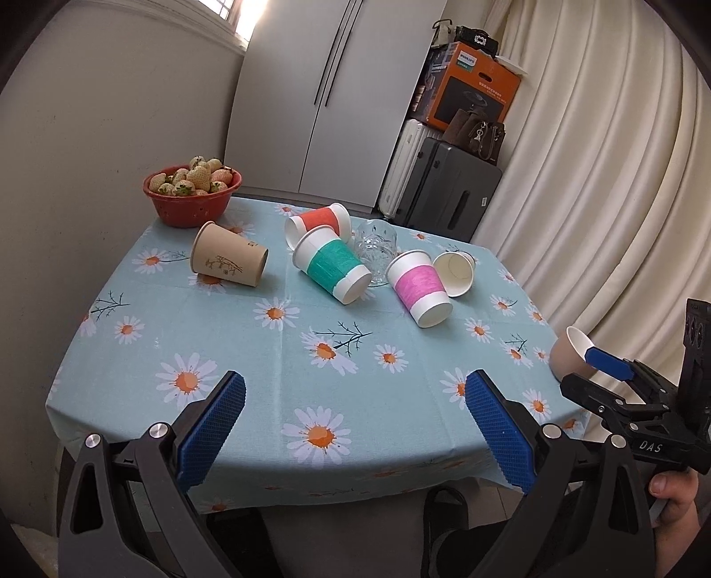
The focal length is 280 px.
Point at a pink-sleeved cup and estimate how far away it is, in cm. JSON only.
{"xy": [418, 286], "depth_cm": 35.7}
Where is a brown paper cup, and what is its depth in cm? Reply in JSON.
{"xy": [221, 254], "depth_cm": 29.4}
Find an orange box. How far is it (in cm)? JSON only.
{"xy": [460, 77], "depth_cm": 99.2}
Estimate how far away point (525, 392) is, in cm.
32.7
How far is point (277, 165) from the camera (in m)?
1.471
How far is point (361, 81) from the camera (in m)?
1.200
